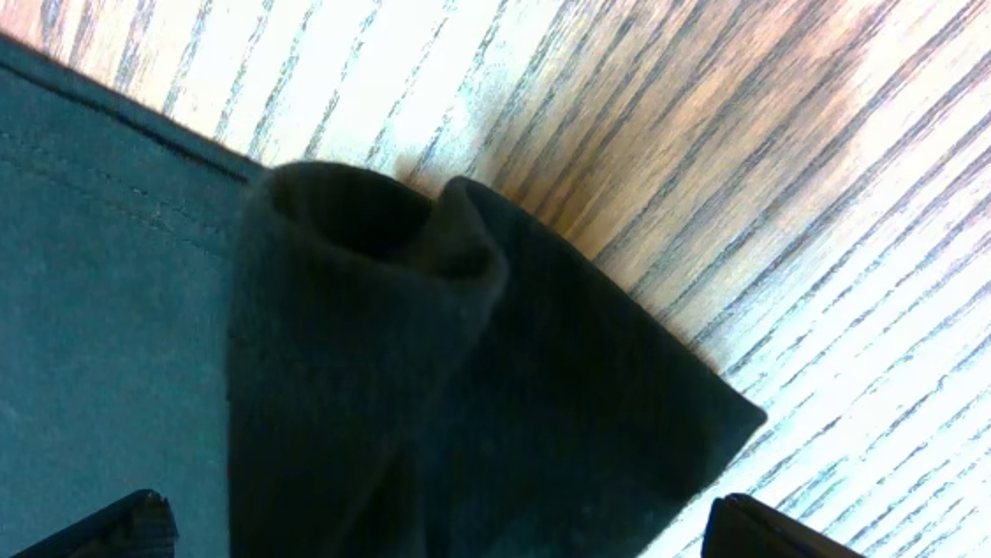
What up/down adjustment of the end effector, in its own frame, centers it on the dark fabric near (152, 298)?
1. 20 millimetres up
2. 20 millimetres down
1.
Looking at the image, how far left or right of the fingertips is the dark fabric near (152, 298)?
1. 66 millimetres to the right
2. 66 millimetres to the left
2.
How far must I push the gripper forward so the fingertips line up with the dark fabric near (152, 298)?
1. 48 millimetres
2. 99 millimetres
1.
